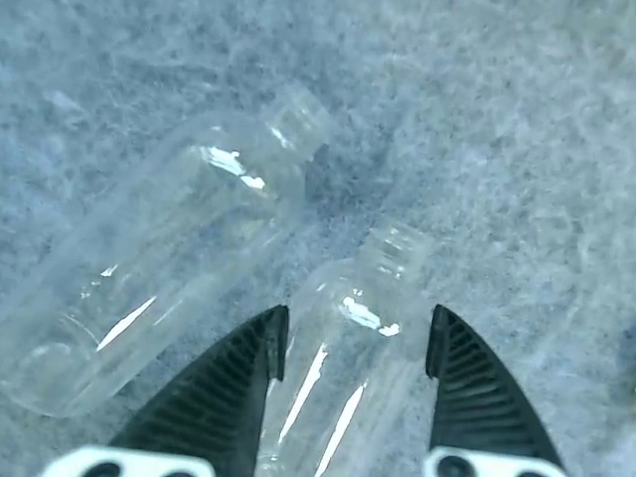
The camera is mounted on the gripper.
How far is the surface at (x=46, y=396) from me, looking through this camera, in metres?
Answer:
0.157m
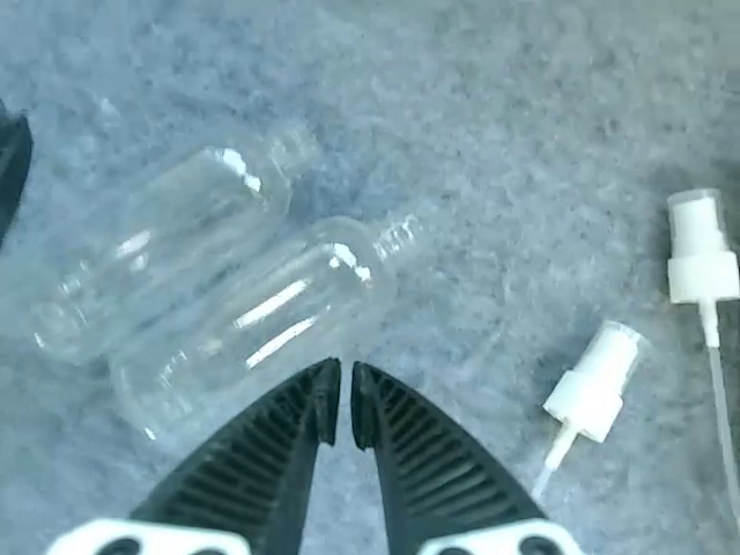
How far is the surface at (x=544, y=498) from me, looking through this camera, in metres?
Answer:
0.195m
